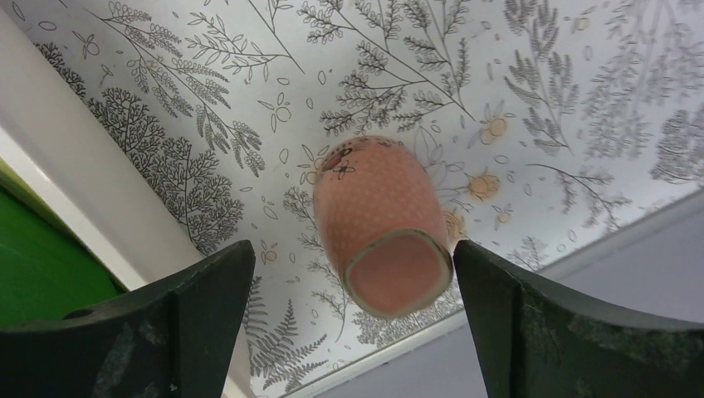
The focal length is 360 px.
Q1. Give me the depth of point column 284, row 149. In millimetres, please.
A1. 208 mm.

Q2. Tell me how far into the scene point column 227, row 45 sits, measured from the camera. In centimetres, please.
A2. 18.1 cm.

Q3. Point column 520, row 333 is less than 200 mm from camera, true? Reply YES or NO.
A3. YES.

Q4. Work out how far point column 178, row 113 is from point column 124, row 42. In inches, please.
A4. 1.6 in.

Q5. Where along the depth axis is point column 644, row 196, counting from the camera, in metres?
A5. 0.246 m.

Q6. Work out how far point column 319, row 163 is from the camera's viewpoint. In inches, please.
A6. 8.4 in.

